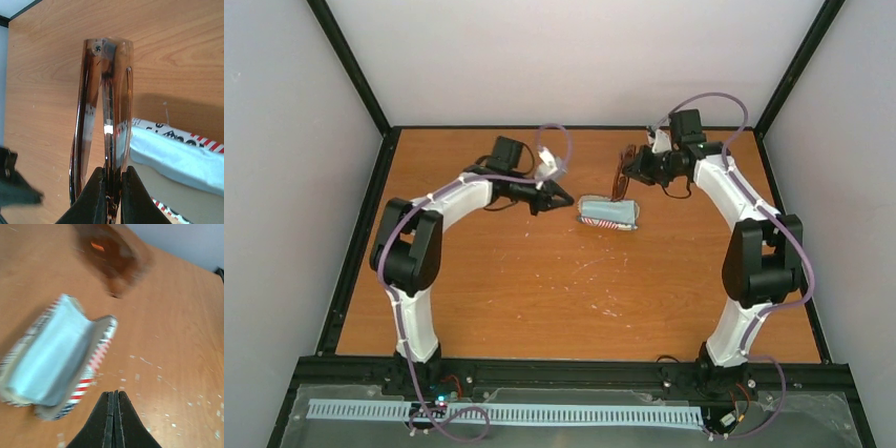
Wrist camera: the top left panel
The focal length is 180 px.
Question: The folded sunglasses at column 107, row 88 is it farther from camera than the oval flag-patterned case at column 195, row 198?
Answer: No

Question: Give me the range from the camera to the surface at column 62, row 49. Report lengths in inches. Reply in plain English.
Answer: The surface at column 62, row 49 has a depth from the camera of 16.5 in.

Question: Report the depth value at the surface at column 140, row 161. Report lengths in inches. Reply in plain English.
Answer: In camera coordinates, the surface at column 140, row 161 has a depth of 10.6 in.

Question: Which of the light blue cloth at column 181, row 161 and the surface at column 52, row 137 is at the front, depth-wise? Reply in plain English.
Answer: Checking the light blue cloth at column 181, row 161 against the surface at column 52, row 137, the one with less depth is the light blue cloth at column 181, row 161.

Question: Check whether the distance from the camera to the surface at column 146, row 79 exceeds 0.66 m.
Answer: No

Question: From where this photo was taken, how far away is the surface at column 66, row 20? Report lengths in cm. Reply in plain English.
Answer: The surface at column 66, row 20 sits 41.0 cm from the camera.

